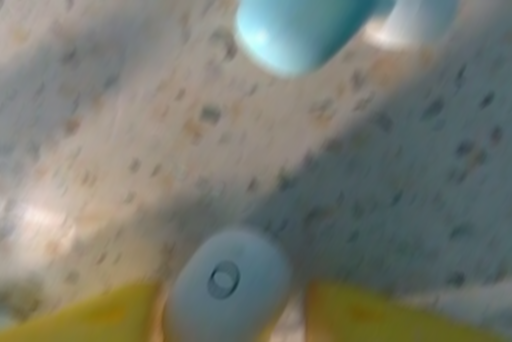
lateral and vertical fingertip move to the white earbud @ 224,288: Left: 2 mm, then up: 9 mm
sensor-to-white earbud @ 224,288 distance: 85 mm
